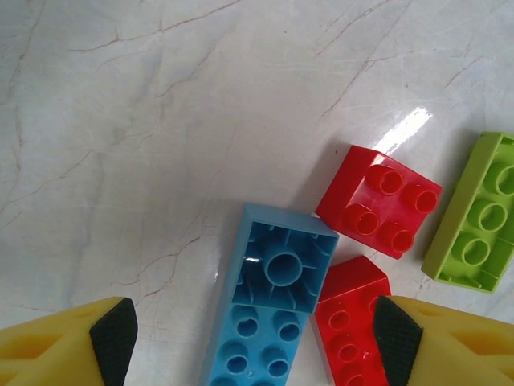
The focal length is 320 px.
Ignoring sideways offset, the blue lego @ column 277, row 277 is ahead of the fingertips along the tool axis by 1.9 cm.
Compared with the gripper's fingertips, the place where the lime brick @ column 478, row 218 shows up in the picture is higher.
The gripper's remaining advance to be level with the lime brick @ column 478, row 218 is 4.2 cm.
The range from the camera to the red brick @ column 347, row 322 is 11.9 cm.
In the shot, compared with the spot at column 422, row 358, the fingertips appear higher.
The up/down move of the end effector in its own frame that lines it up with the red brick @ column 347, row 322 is 2.4 cm down.
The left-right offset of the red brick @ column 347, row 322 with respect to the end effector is 3.5 cm to the right.
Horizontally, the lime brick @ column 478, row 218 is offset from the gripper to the right.
